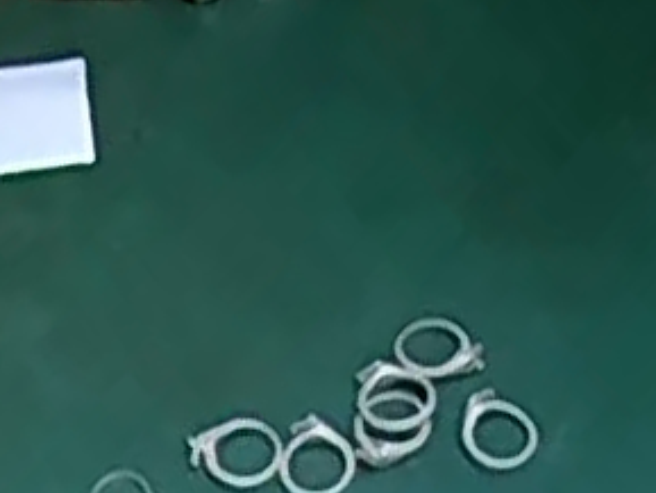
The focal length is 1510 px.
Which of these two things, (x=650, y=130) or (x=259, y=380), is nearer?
(x=259, y=380)

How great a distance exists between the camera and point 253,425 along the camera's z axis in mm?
439

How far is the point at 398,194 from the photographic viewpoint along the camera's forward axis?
515mm

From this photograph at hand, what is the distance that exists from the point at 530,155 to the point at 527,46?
59mm

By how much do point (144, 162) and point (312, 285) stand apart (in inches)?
3.19

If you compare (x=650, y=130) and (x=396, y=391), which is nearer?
(x=396, y=391)

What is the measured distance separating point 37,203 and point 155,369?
83 mm

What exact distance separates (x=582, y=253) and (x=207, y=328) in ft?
0.407

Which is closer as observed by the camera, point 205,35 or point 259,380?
point 259,380

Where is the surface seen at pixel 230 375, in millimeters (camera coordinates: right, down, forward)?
(-29, 38, 456)

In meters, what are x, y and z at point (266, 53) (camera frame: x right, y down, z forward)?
(-0.023, -0.072, 0.565)

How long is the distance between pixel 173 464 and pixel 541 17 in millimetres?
240

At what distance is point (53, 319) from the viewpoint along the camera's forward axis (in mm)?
475

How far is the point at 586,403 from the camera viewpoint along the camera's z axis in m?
0.443

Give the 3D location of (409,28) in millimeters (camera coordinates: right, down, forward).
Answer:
(31, -83, 573)

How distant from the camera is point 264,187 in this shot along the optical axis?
0.518 meters

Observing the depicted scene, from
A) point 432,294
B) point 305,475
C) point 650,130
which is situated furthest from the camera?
point 650,130

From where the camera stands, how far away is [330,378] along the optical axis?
451 mm

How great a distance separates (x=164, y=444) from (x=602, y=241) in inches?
6.17

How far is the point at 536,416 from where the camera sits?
0.438 m

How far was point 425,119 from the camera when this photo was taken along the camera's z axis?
539 millimetres

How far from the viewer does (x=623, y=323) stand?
469 mm

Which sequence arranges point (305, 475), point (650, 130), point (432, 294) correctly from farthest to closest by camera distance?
point (650, 130), point (432, 294), point (305, 475)
